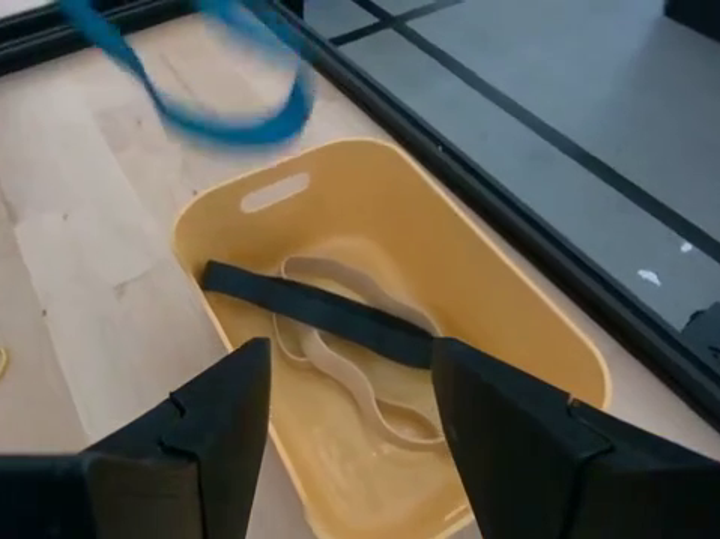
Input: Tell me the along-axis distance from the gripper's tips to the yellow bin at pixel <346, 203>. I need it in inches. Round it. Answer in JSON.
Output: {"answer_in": 9}
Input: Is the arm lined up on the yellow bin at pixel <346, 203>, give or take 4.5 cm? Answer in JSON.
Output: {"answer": true}
